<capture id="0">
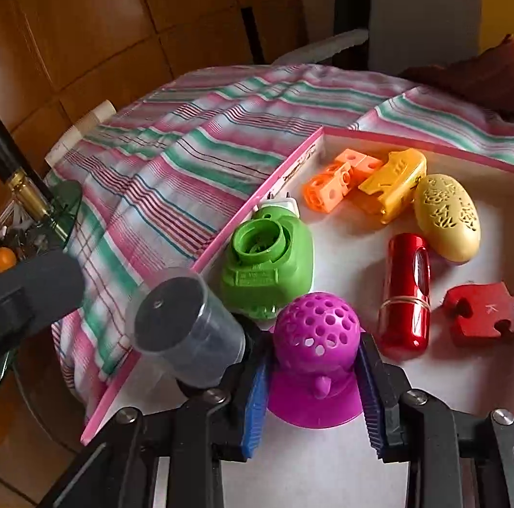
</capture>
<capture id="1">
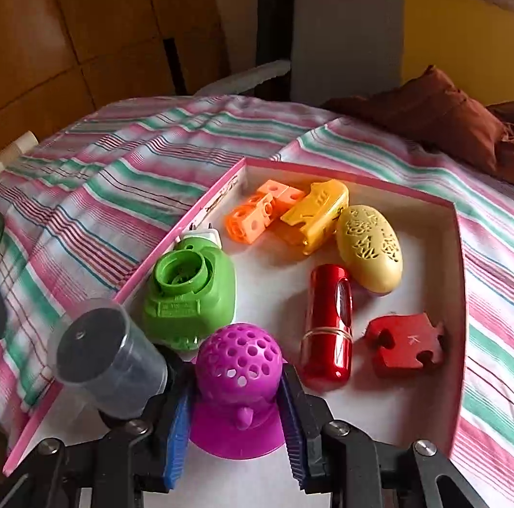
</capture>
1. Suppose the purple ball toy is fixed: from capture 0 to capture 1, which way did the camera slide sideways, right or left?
Right
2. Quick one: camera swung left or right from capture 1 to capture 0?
Left
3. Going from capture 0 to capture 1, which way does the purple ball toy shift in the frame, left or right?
Left
